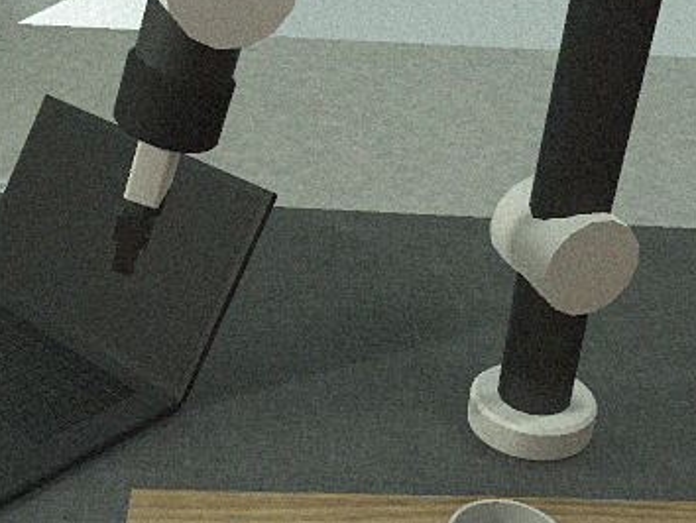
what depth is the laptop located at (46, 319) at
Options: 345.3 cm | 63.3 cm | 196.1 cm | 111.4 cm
111.4 cm
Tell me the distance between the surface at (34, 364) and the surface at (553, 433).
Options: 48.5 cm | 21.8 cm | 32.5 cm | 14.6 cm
48.5 cm
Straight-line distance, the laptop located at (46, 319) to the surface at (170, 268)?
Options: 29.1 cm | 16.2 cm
16.2 cm
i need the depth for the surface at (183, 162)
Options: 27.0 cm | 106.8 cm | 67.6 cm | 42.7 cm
106.8 cm
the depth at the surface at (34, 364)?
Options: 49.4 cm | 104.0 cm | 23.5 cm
104.0 cm
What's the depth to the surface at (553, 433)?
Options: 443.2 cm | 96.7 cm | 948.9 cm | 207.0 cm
96.7 cm
